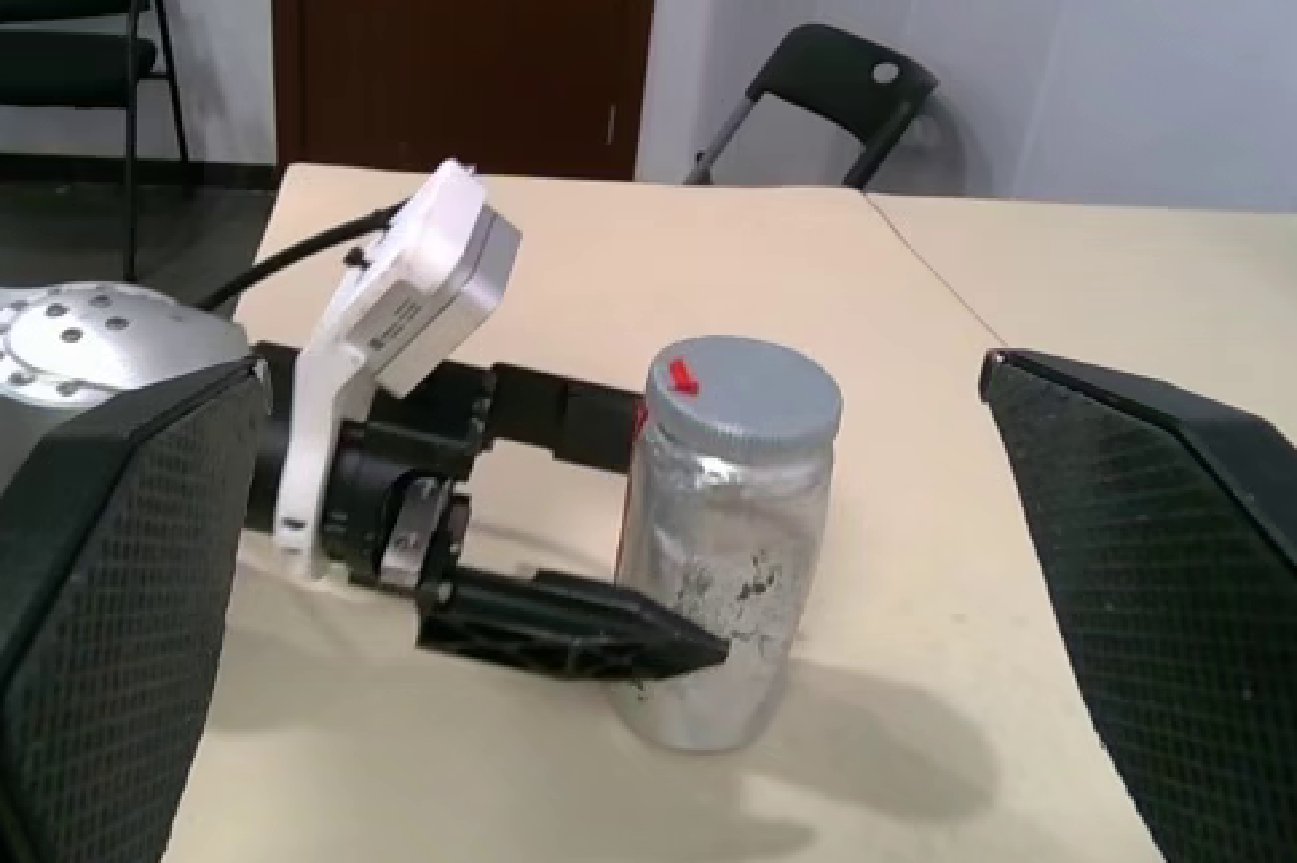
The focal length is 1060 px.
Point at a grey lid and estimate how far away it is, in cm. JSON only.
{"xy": [767, 400], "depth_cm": 26.4}
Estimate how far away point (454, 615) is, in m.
0.25
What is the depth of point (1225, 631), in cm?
6.8
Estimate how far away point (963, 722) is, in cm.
31.5
